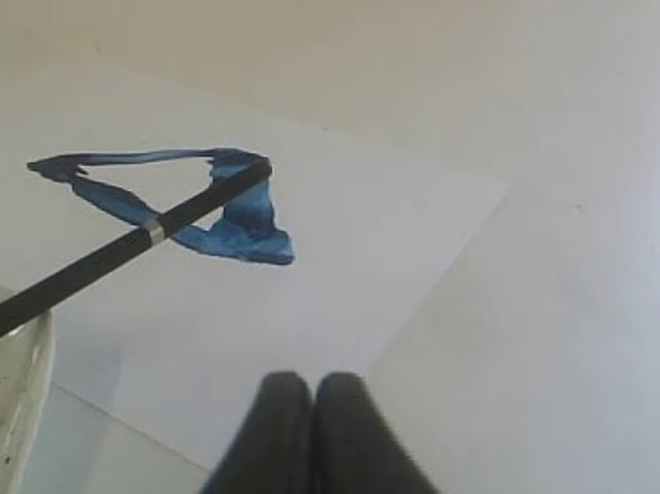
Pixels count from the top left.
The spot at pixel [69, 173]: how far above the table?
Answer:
It's 0.000 m up.
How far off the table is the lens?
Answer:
The camera is at 0.257 m.
